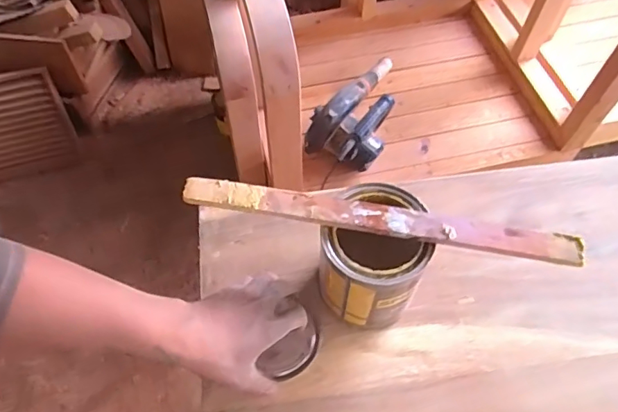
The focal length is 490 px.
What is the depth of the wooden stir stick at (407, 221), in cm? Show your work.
Endpoints: (184, 187), (585, 253)
Real span ≈ 37.1 cm
Span in pixels = √((585 - 184)² + (253 - 187)²) = 406 px
Depth = focal length · real span / span in pixels = 490 · 37.1 / 406 = 44.8 cm
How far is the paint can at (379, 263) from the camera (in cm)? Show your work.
Endpoints: (377, 183), (377, 328)
Real span ≈ 14.9 cm
Span in pixels = 328 - 183 = 145 px
Depth = focal length · real span / span in pixels = 490 · 14.9 / 145 = 50.4 cm
